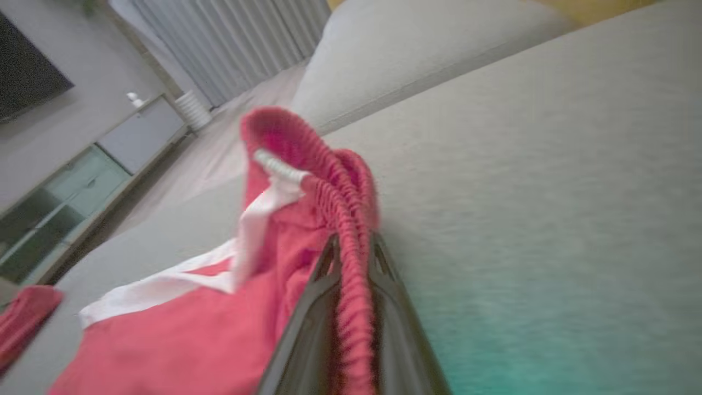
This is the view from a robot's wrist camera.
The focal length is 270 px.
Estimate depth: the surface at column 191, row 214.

The estimated depth of the surface at column 191, row 214 from the camera is 13.1 in.

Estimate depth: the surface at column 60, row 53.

The estimated depth of the surface at column 60, row 53 from the camera is 80.7 in.

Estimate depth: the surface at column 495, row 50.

The estimated depth of the surface at column 495, row 50 from the camera is 16.1 in.

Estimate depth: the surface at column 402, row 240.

The estimated depth of the surface at column 402, row 240 from the camera is 6.1 in.

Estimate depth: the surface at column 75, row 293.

The estimated depth of the surface at column 75, row 293 from the camera is 13.5 in.

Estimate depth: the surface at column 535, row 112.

The estimated depth of the surface at column 535, row 112 from the camera is 7.2 in.

